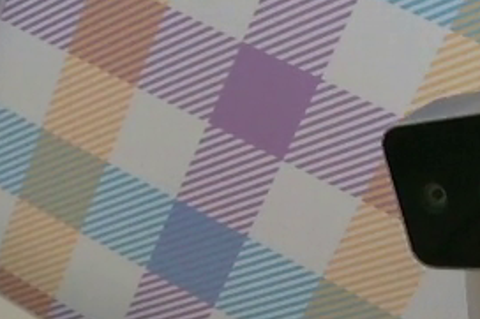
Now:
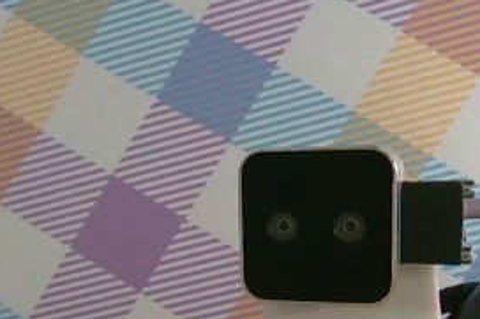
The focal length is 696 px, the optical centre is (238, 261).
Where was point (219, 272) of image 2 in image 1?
[361, 130]
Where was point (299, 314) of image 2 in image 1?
moved
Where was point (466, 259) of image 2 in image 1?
moved
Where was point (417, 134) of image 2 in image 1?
out of view
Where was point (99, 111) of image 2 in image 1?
out of view
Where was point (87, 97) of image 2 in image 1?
out of view
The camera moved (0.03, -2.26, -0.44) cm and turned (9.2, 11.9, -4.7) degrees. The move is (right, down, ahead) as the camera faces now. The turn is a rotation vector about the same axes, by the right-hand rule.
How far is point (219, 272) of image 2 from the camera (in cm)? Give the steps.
Match in image 1: (361, 130)
Lens distortion: small
Corrected for the turn = (361, 130) rotated by (-9.2, -11.9, 4.7) degrees = (220, 249)
Disparity in y = 249 - 272 = -23 px
Pixels from centre = 249 - 261 = -12 px
Depth = (focal length * move down - pixels from centre * move ahead) / disparity = (696 * (-2.26) - (-12) * (-0.44)) / (-23) = (-1572.96 - 5.28) / (-23) = -1578.24 / (-23) = 68.6 cm
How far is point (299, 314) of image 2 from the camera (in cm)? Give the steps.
Match in image 1: it moved, so can't triangulate
Depth ~ 19.2 cm
